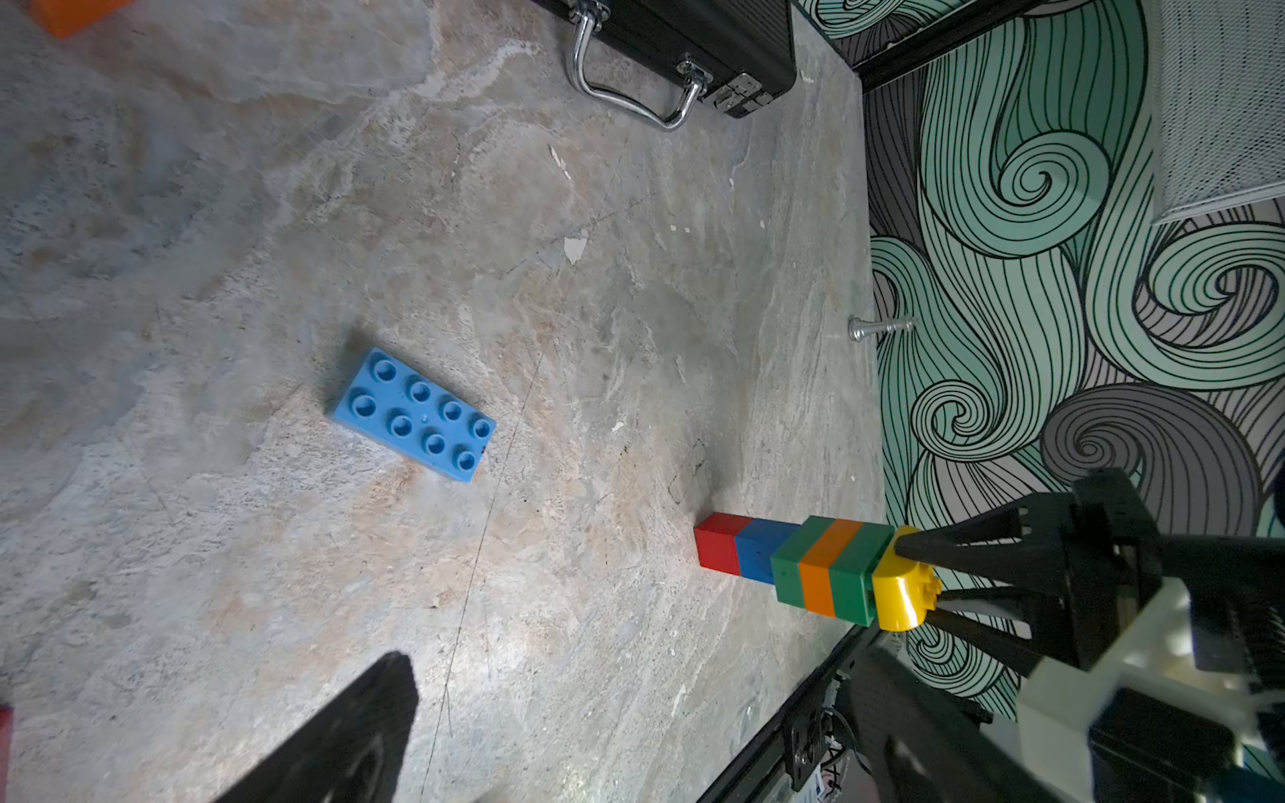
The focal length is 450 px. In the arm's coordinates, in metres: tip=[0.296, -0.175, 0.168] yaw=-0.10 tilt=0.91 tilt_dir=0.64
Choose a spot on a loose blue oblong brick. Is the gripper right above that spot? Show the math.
Loose blue oblong brick: at (413, 416)
Going straight down, the gripper lands at: (399, 548)
Gap right in the picture ≈ -0.003 m
Gap up in the picture ≈ 0.057 m
Picture right, in the arm's axes = (cos(yaw), sin(yaw)) = (cos(-0.10), sin(-0.10)) = (0.995, -0.100)
Picture up, in the arm's axes = (-sin(yaw), cos(yaw)) = (0.100, 0.995)
Move = gap right × picture right + gap up × picture up = -0.003 × (0.995, -0.100) + 0.057 × (0.100, 0.995) = (0.003, 0.057) m
Target = tip + move = (0.296, -0.175) + (0.003, 0.057) = (0.299, -0.118) m
Distance to move = √(0.003² + 0.057²) = 0.057 m
Lined up (within 0.02 m)? 0.057 ≥ 0.02, so no
